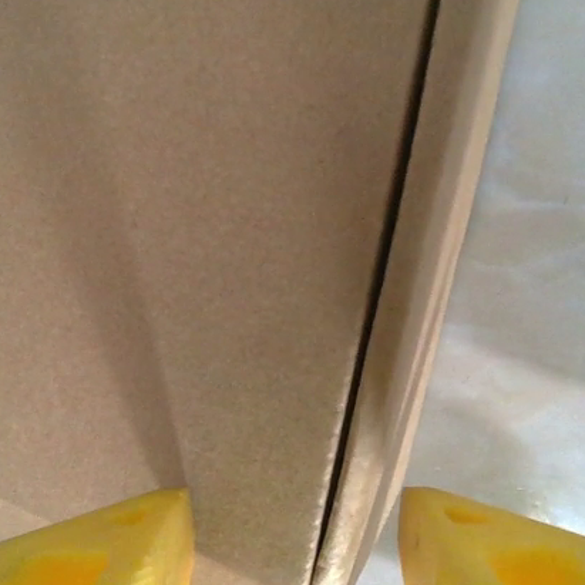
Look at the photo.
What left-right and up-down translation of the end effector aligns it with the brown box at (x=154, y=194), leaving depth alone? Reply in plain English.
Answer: Getting the TCP in line with the brown box at (x=154, y=194) takes 21 mm to the left and 51 mm up.
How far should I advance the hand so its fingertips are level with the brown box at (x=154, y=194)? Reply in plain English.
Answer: Counting only the direction the gripper points, the brown box at (x=154, y=194) is ahead of the jaw tips by 13 mm.
